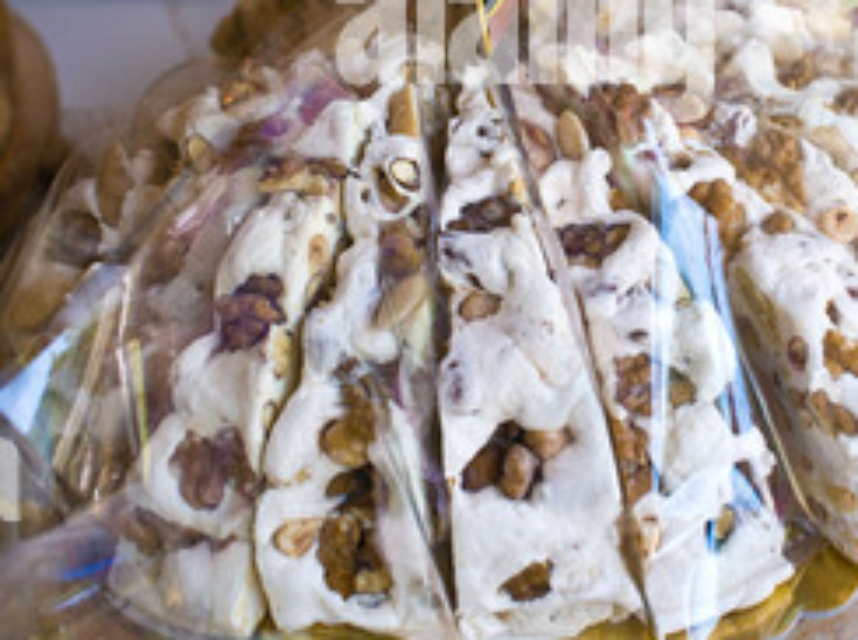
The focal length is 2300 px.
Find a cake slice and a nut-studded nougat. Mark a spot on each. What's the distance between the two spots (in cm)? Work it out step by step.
Cake slice: at (229, 337), depth ≈ 57.8 cm
Nut-studded nougat: at (516, 407), depth ≈ 57.2 cm
Offset across the image ≈ 7.4 cm
Depth offset = 57.8 − 57.2 = 0.6 cm
Distance = √(offset across the image² + depth offset²) = √(7.4² + 0.6²) = 7.4 cm
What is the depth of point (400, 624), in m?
0.574
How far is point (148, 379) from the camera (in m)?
0.589
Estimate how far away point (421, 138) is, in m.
0.601
